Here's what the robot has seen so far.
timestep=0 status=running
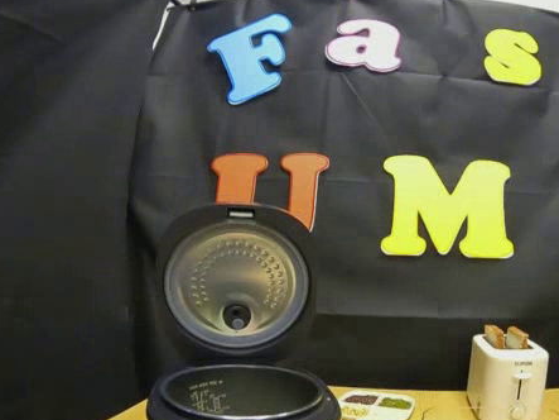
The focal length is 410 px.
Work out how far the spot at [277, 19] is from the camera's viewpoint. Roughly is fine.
Roughly 123 centimeters
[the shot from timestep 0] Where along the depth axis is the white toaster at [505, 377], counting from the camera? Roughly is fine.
Roughly 55 centimeters
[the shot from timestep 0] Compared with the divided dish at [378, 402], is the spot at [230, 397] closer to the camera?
Yes
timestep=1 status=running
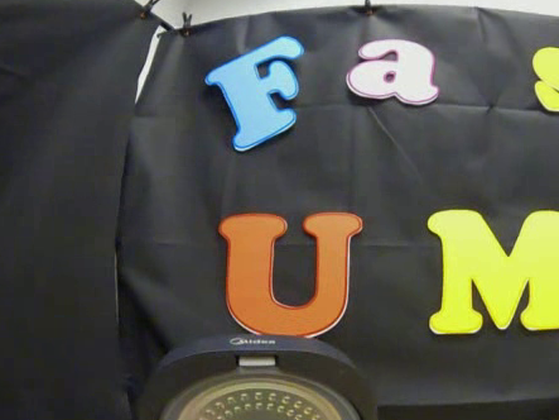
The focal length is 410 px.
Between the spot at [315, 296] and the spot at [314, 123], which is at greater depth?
The spot at [314, 123]
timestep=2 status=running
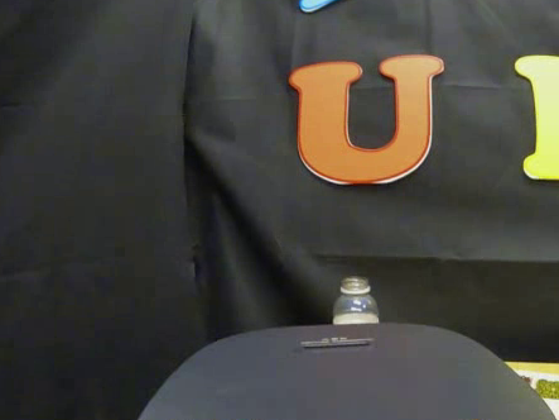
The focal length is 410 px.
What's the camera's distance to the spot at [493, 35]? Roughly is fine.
Roughly 69 centimeters
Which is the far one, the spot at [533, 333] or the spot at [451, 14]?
The spot at [451, 14]
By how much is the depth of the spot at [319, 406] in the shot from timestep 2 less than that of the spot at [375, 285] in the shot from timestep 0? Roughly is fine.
80 centimeters
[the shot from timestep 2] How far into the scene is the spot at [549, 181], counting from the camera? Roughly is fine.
Roughly 63 centimeters
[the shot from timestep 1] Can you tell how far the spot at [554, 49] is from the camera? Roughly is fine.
Roughly 88 centimeters
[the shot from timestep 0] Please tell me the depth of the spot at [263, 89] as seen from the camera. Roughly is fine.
Roughly 117 centimeters
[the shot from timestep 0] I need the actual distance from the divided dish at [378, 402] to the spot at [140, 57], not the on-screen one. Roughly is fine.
Roughly 128 centimeters
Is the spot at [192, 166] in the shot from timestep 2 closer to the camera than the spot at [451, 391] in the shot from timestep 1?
No
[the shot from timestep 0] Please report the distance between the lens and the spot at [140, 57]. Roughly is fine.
Roughly 117 centimeters
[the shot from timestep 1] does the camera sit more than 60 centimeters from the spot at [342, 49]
Yes
